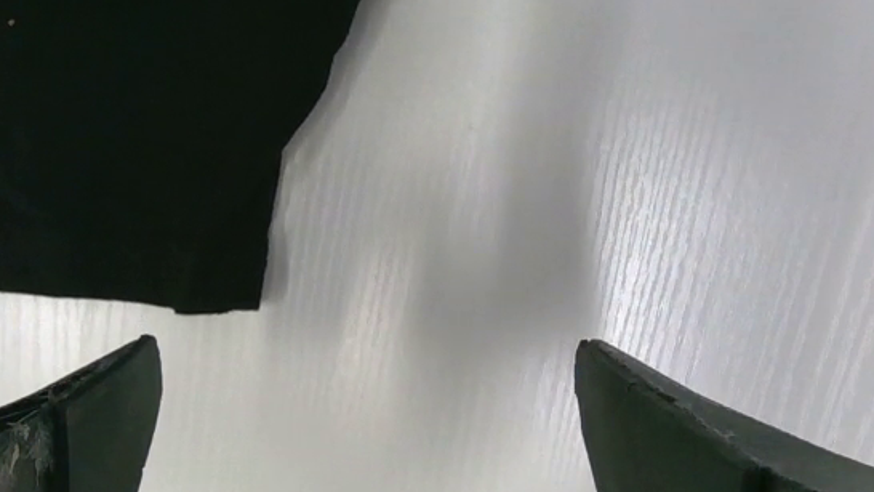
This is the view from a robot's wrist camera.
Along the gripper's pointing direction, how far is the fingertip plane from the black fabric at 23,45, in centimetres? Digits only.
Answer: 8.9
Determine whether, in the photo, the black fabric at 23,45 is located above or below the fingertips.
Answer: above
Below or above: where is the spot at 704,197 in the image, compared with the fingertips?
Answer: above
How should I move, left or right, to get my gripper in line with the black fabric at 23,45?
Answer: left
